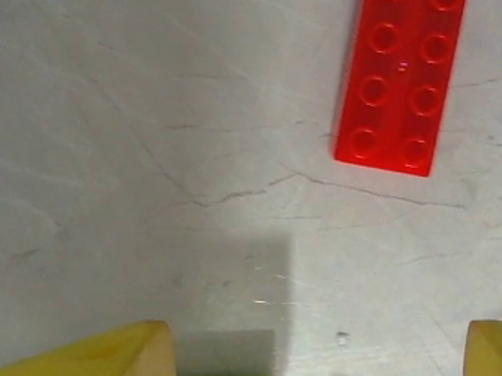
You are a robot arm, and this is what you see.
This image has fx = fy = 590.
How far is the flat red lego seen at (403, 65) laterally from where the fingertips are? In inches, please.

From here, 1.1 inches to the right.

